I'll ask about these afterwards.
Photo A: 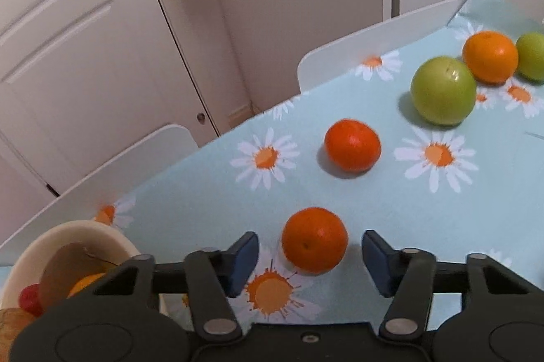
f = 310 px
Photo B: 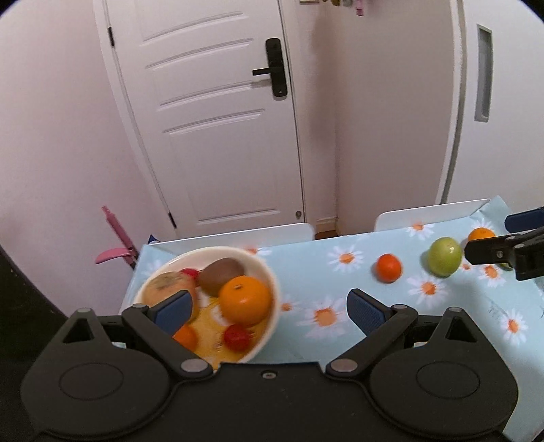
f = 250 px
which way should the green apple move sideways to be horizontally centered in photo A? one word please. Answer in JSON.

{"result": "left"}

